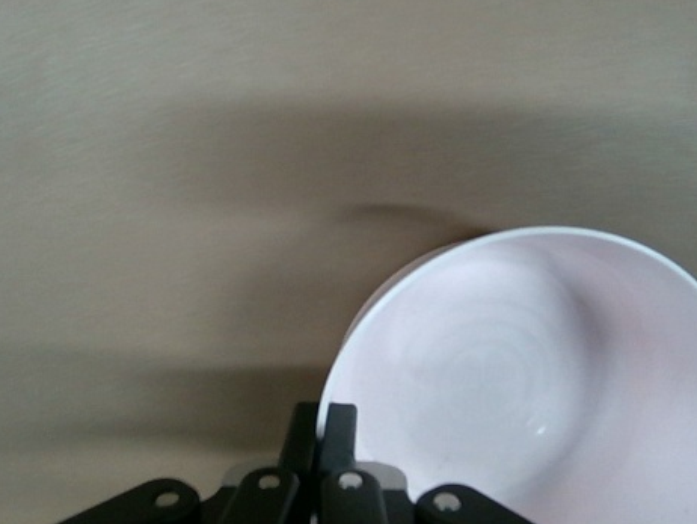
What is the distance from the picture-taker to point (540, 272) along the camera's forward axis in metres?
0.170

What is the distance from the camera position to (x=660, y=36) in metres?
0.163

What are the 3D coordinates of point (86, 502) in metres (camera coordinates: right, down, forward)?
(-0.079, 0.073, 0.180)

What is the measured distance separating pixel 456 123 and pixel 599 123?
0.043 metres

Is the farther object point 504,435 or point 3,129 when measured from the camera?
point 504,435

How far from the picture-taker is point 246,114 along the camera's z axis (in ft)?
0.517

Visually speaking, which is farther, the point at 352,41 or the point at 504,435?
the point at 504,435

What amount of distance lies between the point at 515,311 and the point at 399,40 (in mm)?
85

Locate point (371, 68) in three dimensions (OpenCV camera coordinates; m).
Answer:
(0.006, -0.053, 0.158)

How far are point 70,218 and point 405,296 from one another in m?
0.095

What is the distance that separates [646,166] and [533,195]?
0.036 metres

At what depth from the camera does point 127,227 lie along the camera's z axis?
0.531ft

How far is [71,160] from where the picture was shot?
0.512 feet

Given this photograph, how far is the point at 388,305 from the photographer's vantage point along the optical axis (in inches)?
6.68

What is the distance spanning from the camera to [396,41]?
157 mm

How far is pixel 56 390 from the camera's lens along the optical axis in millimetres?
171

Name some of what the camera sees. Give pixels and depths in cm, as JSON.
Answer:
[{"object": "pink bowl", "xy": [552, 402], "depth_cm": 18.2}]
